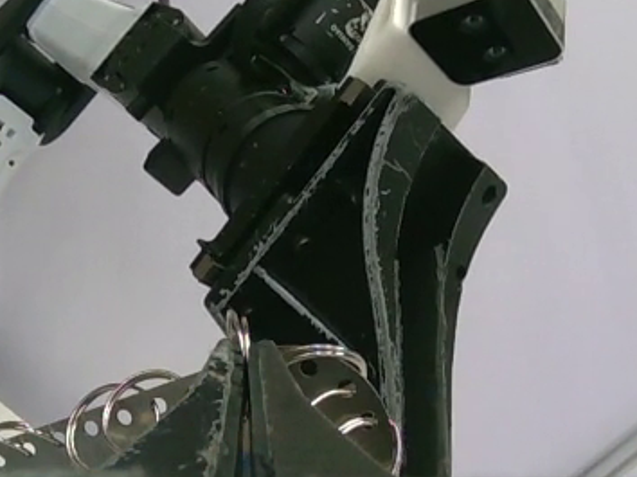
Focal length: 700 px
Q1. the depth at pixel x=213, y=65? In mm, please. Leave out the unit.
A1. 326

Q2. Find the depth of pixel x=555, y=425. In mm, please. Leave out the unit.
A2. 928

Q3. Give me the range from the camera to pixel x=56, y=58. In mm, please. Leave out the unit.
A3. 489

